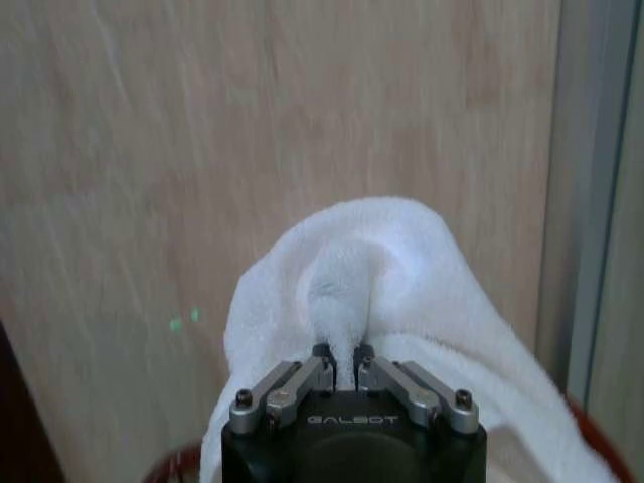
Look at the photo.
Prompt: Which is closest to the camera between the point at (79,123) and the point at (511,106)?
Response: The point at (79,123)

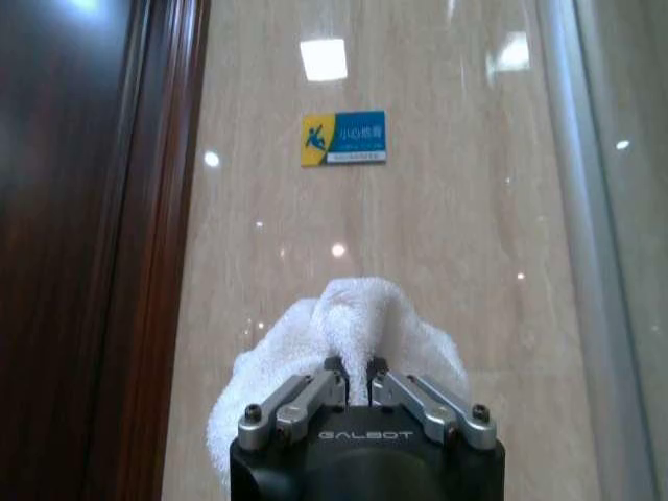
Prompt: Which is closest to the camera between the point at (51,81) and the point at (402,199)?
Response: The point at (402,199)

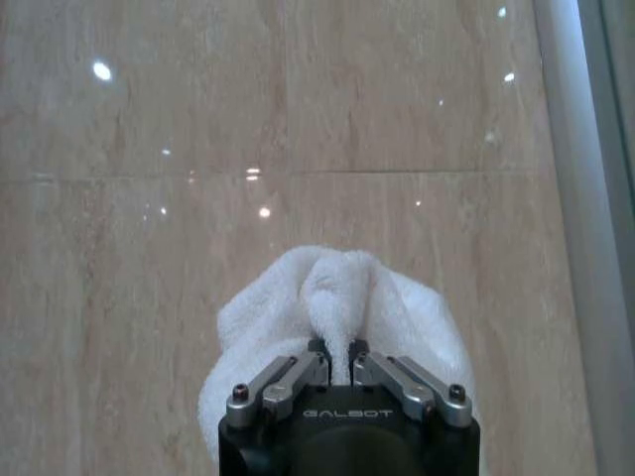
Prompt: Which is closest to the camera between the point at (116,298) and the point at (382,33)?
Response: The point at (116,298)

